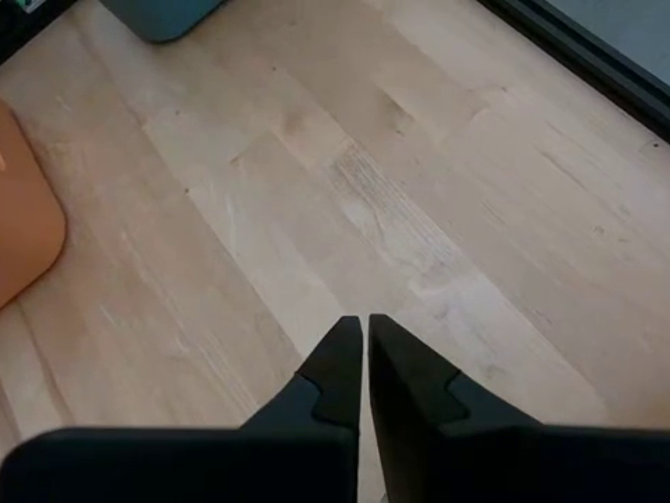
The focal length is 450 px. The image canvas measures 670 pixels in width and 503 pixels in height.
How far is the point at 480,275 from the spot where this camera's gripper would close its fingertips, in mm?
236

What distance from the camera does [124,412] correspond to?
0.35 m

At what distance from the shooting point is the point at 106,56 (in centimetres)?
46.7

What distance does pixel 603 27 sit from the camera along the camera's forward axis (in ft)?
1.12

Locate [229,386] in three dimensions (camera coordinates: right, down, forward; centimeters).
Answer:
(-8.0, 10.3, 34.2)

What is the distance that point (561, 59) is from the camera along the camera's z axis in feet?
1.15

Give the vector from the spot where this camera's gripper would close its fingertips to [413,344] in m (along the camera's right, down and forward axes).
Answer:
(0.008, -0.001, -0.023)

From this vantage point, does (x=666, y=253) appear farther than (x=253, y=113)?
No

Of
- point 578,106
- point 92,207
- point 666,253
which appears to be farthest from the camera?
point 92,207

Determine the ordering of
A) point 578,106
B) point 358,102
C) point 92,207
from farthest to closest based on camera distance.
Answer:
point 92,207 → point 358,102 → point 578,106

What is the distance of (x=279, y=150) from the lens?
0.39m

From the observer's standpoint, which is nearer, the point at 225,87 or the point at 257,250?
the point at 257,250

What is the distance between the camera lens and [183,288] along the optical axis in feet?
1.22

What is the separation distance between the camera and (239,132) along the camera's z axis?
404 millimetres

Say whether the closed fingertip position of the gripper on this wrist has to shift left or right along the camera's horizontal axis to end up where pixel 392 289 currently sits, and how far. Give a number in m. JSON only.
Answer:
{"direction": "right", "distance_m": 0.036}

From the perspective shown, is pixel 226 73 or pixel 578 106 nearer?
pixel 578 106

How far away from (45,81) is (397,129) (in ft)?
1.28

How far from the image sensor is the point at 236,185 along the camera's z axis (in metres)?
0.39

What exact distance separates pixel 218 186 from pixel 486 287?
234 millimetres

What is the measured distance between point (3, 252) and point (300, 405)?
0.39 meters

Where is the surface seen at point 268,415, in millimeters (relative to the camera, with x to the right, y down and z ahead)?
(-9, 22, 60)

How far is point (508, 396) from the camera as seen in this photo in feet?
0.98

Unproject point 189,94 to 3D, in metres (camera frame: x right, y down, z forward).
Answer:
(-0.140, -0.150, 0.428)

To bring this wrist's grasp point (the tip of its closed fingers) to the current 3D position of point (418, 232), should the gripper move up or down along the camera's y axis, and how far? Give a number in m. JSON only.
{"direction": "up", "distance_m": 0.033}

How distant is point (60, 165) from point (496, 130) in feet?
1.33

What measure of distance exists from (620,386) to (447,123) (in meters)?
0.22

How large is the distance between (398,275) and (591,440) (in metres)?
0.30
